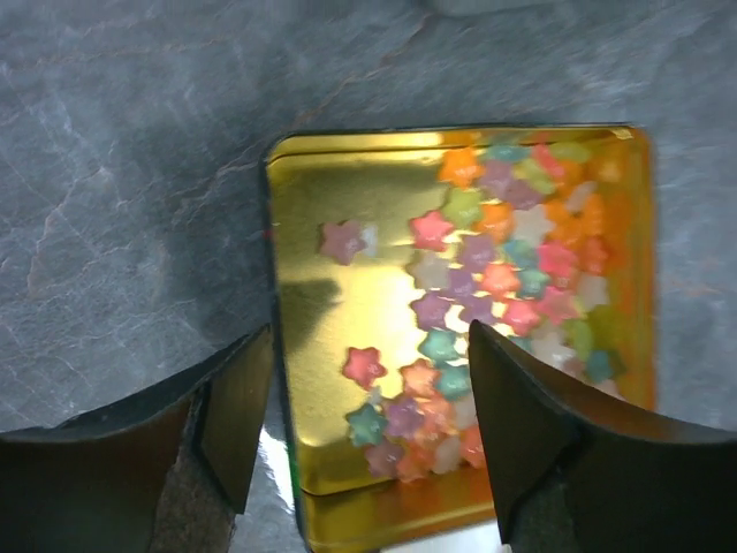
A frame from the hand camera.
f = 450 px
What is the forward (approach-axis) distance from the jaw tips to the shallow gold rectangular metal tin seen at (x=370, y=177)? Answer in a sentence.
The fingertips would draw even with the shallow gold rectangular metal tin seen at (x=370, y=177) after a forward move of 92 millimeters.
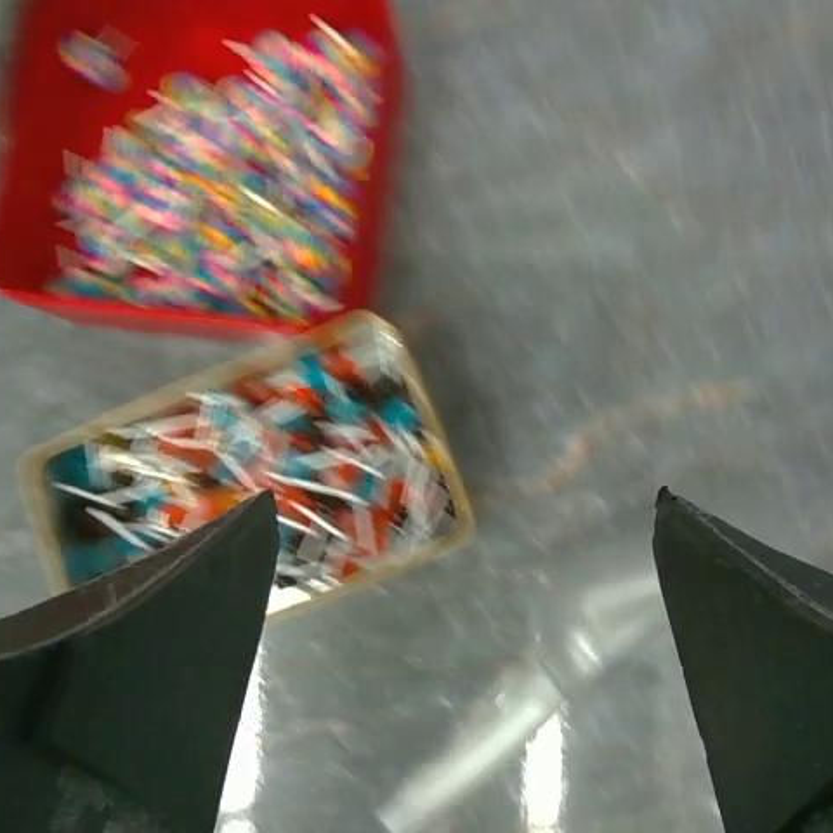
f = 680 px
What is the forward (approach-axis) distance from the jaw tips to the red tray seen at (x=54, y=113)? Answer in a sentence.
The fingertips would draw even with the red tray seen at (x=54, y=113) after a forward move of 278 millimeters.
